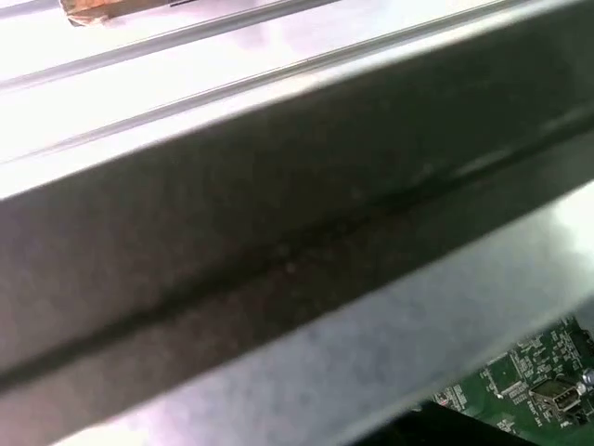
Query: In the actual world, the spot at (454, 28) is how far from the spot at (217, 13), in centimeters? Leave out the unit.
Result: 14.6
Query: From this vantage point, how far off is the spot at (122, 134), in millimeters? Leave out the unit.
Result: 190
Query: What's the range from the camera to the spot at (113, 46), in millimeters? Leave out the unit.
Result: 195
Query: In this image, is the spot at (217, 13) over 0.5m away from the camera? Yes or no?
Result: no
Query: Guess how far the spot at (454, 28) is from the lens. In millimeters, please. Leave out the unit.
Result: 229
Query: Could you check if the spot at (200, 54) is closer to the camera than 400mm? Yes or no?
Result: yes
